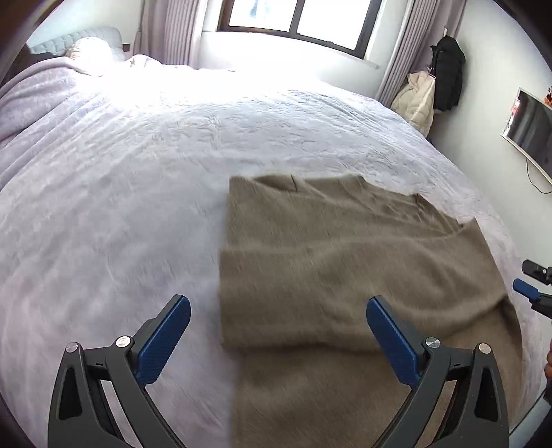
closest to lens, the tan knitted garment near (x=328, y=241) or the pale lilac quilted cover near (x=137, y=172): the tan knitted garment
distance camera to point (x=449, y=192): 37.1 cm
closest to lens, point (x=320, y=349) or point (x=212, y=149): point (x=320, y=349)
